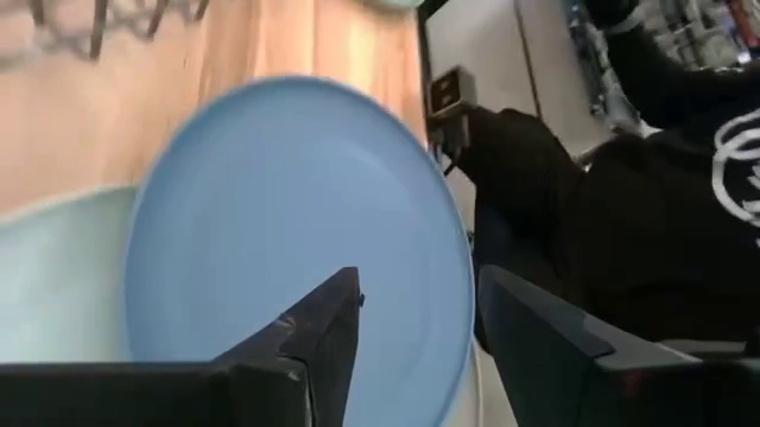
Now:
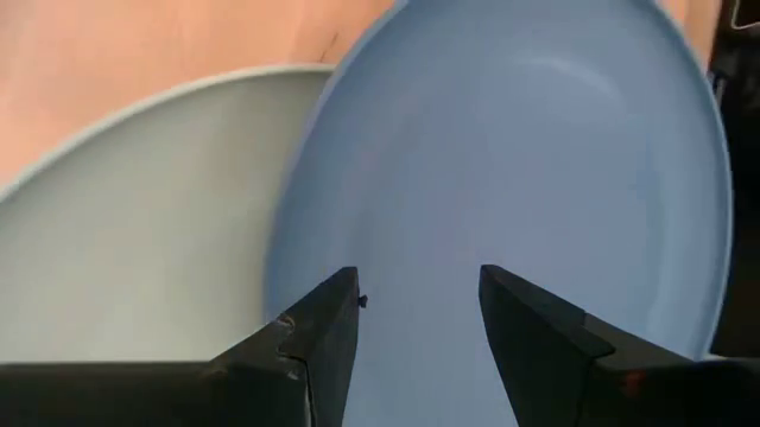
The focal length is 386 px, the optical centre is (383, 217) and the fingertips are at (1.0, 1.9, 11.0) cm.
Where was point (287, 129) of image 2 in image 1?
[113, 236]
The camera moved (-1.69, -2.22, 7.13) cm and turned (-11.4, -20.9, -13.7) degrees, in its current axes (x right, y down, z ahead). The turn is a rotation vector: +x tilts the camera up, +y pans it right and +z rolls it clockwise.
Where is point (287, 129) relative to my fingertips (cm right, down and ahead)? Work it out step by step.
Match in image 1: (113, 236)
Lens distortion: small
Corrected for the turn = (113, 236) rotated by (11.4, 20.9, 13.7) degrees = (293, 121)
Parallax in y = 121 - 129 = -8 px, too small to triangulate
Estimated depth ≈ 16.6 cm
Right of the camera = (x - centre x) · depth / focal length = (287 - 383) · 16.6 / 386 = -4.1 cm
Down from the camera = (y - centre y) · depth / focal length = (129 - 217) · 16.6 / 386 = -3.8 cm
Offset = (right, down, depth) - fingertips = (-4.1, -3.8, 16.6) - (1.0, 1.9, 11.0) = (-5.1, -5.7, 5.6) cm
Between the fingers? no
